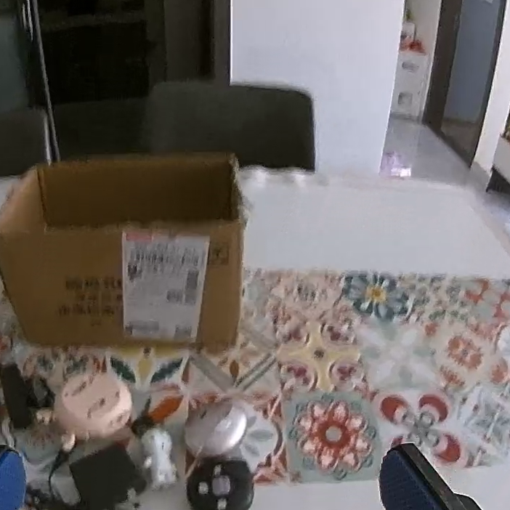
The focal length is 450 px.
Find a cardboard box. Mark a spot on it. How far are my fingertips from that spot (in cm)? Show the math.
Where the fingertips would meet: at (205, 446), depth ≈ 12.9 cm
Cardboard box: at (108, 250), depth ≈ 38.5 cm
Ahead = object depth - fingertip depth = 38.5 - 12.9 = 25.6 cm
Right of the fingertips ≈ -8.3 cm
Down from the fingertips ≈ -10.0 cm
Distance = sqrt(ahead^2 + right^2 + down^2) = sqrt(25.6^2 + (-8.3)^2 + (-10.0)^2) = 28.7 cm
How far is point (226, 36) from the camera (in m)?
1.29
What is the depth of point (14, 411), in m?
0.39
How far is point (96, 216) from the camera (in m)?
0.51
